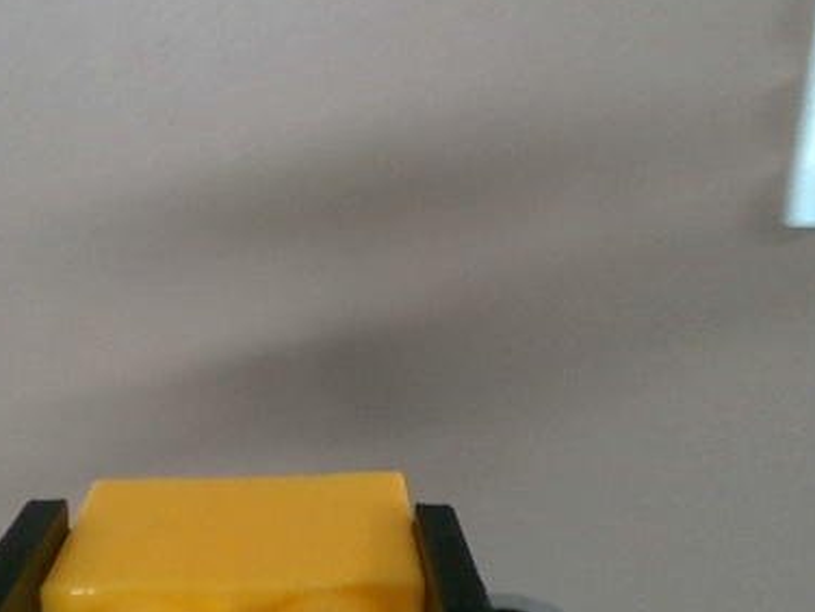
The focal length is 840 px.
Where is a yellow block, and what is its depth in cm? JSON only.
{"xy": [211, 604], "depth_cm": 13.0}
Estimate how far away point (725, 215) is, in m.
0.291
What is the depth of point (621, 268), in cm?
29.5
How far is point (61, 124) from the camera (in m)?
0.283
